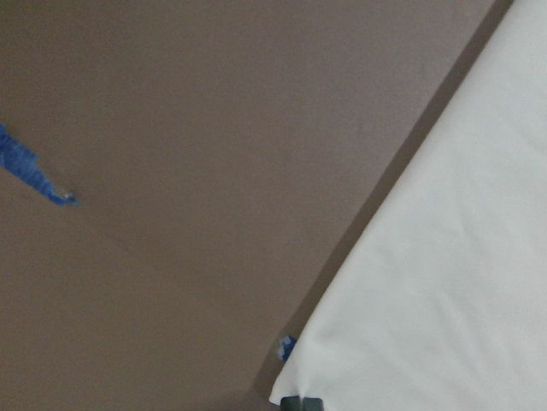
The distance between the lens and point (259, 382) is 6 inches.
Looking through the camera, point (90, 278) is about 6 inches away.
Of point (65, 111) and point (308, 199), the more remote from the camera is point (308, 199).
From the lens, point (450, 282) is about 7 inches away.
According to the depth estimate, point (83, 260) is 6 inches from the camera.
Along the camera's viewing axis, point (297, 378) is 7 inches out.
